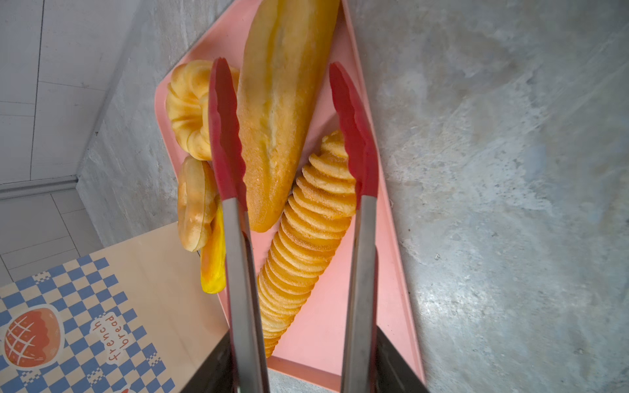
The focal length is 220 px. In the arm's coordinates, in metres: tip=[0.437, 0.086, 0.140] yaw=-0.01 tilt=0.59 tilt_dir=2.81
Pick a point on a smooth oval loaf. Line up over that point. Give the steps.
Smooth oval loaf: at (278, 112)
Where the gripper would land: (306, 334)
Error right in the picture ≈ -0.063 m
Error up in the picture ≈ 0.092 m
Picture right, in the arm's axes = (cos(yaw), sin(yaw)) = (cos(-0.01), sin(-0.01)) = (1.000, -0.010)
Picture up, in the arm's axes = (-sin(yaw), cos(yaw)) = (0.010, 1.000)
Move = error right × picture right + error up × picture up = -0.063 × (1.000, -0.010) + 0.092 × (0.010, 1.000) = (-0.062, 0.093) m
Goal = tip + move = (0.437, 0.086) + (-0.062, 0.093) = (0.375, 0.179) m
Distance to move = √((-0.062)² + 0.093²) = 0.112 m
Lined up to begin with (within 0.02 m)? 0.112 ≥ 0.02, so no
